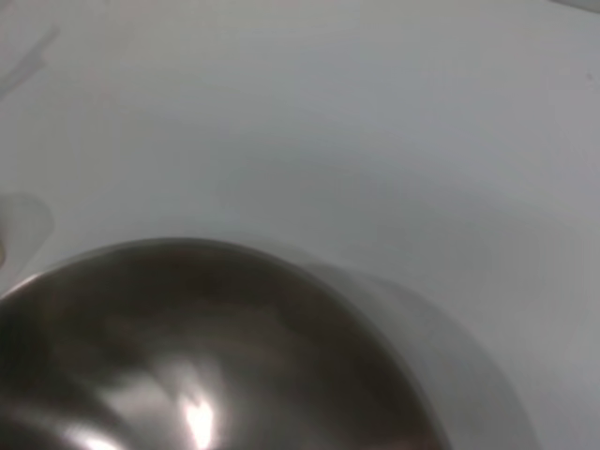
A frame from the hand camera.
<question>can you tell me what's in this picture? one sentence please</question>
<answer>a shiny, dark silver round object, maybe a metal bowl, is partly in view on a plain white surface and casts a soft shadow.</answer>
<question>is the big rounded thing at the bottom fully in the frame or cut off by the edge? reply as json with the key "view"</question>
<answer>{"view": "cut off"}</answer>
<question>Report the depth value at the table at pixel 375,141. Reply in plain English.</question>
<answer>From where the picture was taken, the table at pixel 375,141 is about 345mm away.</answer>
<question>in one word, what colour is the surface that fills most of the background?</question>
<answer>white</answer>
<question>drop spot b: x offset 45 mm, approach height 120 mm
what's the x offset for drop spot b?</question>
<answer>the x offset for drop spot b is 45 mm.</answer>
